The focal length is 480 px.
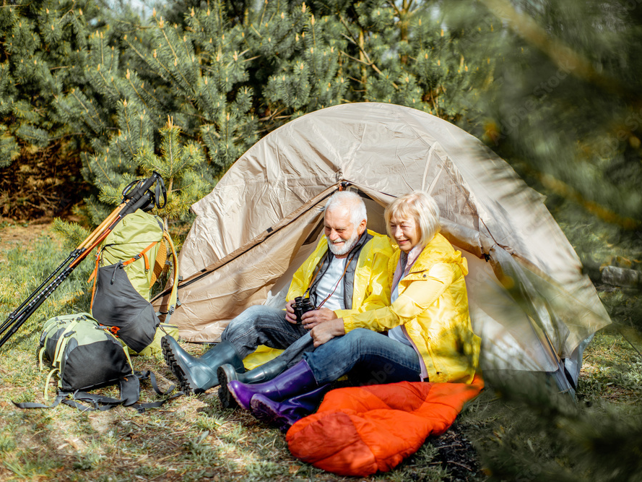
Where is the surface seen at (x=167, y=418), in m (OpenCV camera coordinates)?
(-0.81, 0.94, 2.54)

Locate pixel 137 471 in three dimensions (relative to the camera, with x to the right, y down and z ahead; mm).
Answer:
(-795, 1000, 2094)

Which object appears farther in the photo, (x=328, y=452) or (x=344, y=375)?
(x=344, y=375)

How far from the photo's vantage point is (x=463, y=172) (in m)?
2.97

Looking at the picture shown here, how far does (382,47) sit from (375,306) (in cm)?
408

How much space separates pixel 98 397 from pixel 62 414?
181 mm

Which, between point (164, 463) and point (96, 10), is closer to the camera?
point (164, 463)

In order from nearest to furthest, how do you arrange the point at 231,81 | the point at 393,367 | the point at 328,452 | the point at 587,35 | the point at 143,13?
the point at 587,35
the point at 328,452
the point at 393,367
the point at 231,81
the point at 143,13

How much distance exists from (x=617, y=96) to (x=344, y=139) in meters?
2.74

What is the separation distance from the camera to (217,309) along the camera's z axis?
356cm

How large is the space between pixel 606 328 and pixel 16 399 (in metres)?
2.85

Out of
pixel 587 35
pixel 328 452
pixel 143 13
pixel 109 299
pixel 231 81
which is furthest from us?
pixel 143 13

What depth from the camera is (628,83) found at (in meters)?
0.73

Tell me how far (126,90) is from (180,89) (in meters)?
0.59

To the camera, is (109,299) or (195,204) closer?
(109,299)

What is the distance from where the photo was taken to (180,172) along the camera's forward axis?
4.44 m

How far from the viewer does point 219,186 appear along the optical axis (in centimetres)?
375

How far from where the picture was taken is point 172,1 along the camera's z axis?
17.8ft

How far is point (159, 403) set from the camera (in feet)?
8.68

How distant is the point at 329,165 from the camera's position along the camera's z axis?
3343 mm

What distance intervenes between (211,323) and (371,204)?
1483 mm

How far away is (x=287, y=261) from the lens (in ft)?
11.4

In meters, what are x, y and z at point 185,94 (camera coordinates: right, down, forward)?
(-1.36, -1.48, 4.86)
